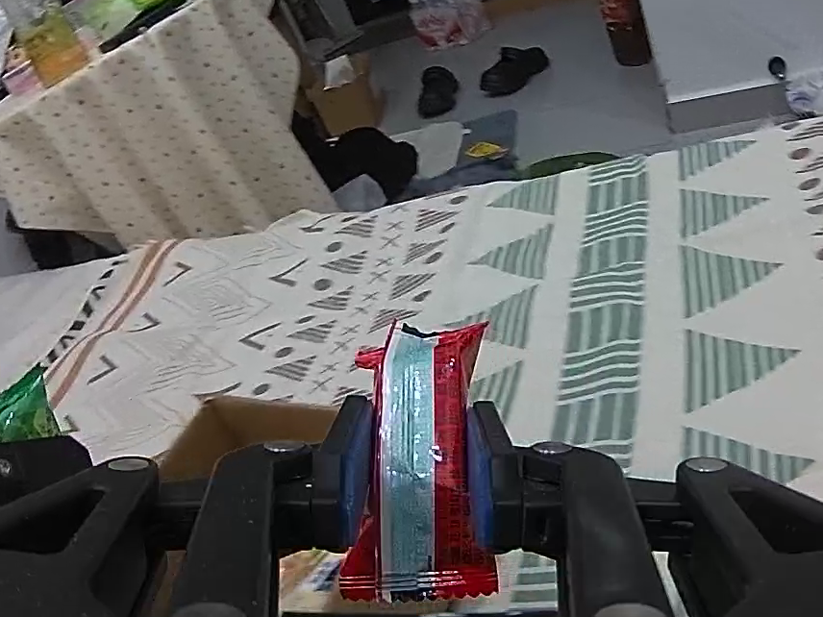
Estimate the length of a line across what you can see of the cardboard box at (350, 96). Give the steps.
True size ≈ 19.2 cm
Opposite edges: (316, 109), (374, 88)
Apparent size = √((374 − 316)² + (109 − 88)²) = 62 px
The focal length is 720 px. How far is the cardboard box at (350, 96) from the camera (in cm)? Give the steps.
Distance from the camera = focal length × true size ÷ apparent size = 720 × 19.2 ÷ 62 = 223.0 cm
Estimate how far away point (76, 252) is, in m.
1.524
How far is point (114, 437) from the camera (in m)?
0.593
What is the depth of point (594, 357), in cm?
45.4
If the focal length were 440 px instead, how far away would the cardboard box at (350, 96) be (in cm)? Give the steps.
Distance from the camera = focal length × true size ÷ apparent size = 440 × 19.2 ÷ 62 = 136.3 cm
